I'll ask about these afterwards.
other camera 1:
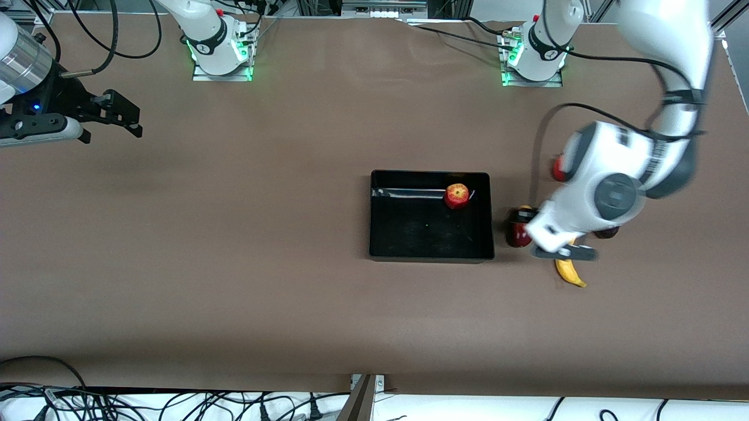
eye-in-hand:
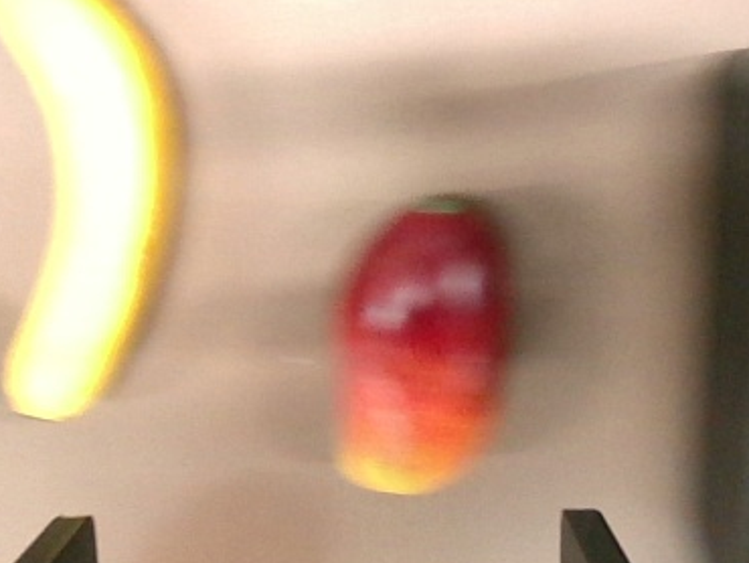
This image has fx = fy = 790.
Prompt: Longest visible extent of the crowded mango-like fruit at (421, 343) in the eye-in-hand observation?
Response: Approximately 112 mm

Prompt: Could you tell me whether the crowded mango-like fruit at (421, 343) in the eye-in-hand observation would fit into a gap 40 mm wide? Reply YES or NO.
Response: NO

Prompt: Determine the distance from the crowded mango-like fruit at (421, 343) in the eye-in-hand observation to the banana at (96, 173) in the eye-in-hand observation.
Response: Approximately 133 mm

